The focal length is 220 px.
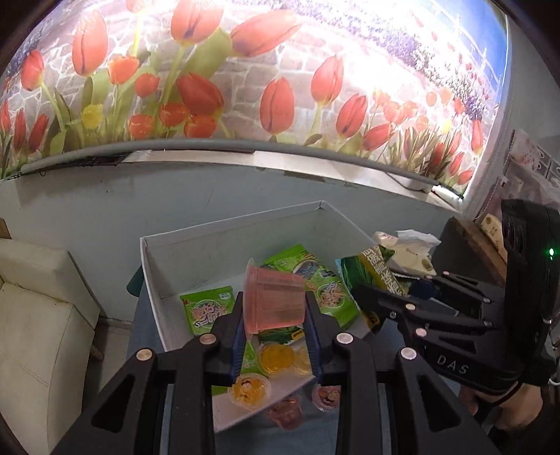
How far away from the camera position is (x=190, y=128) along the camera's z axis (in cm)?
29.9

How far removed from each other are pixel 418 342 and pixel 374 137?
423mm

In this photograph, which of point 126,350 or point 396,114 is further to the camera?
point 126,350

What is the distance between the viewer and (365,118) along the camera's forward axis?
1.146ft

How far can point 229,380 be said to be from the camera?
6.8cm

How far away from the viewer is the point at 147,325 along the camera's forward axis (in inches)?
9.62

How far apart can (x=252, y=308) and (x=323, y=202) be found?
0.285 meters

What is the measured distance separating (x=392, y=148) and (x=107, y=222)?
69.6 centimetres

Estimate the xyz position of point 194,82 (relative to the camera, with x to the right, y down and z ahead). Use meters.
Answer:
(-0.128, -0.247, 0.249)

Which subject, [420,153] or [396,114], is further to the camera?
[420,153]

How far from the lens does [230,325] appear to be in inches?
3.59

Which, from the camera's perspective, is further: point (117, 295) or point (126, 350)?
point (126, 350)

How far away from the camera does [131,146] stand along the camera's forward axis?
275 mm

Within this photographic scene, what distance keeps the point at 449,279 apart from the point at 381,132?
0.353 meters

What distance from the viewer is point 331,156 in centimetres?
39.3

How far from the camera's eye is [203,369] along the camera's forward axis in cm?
6.3

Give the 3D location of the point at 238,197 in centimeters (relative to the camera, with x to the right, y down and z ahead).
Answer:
(-7.7, -9.0, 43.0)

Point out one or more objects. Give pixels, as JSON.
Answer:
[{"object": "pink jelly cup", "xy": [275, 298]}]
